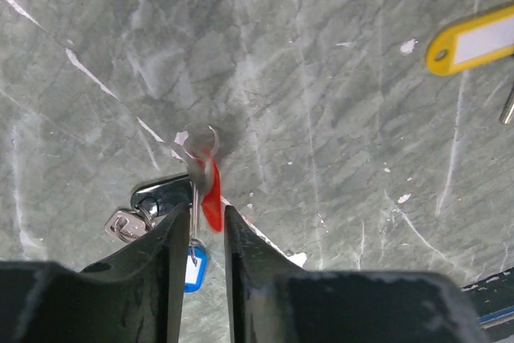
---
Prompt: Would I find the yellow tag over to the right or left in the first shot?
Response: right

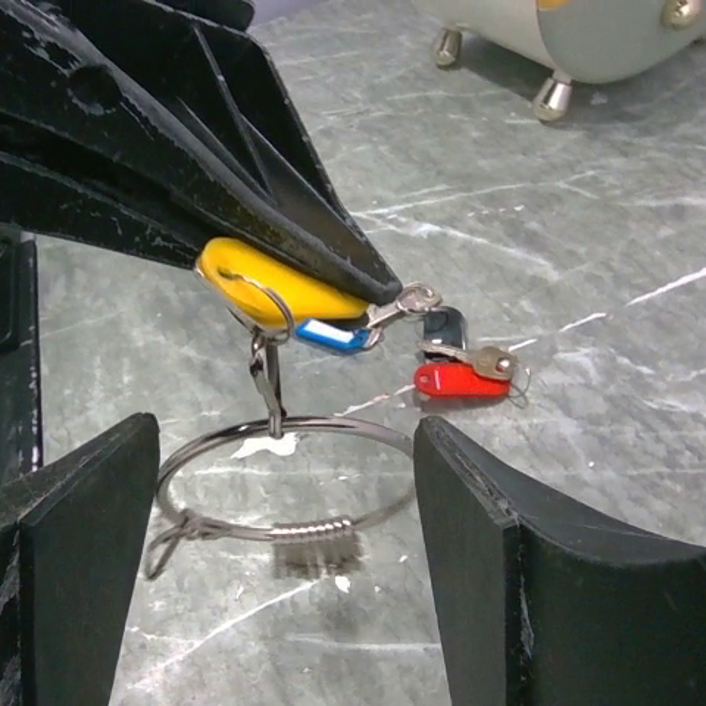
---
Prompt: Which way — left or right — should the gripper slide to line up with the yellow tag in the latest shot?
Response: left

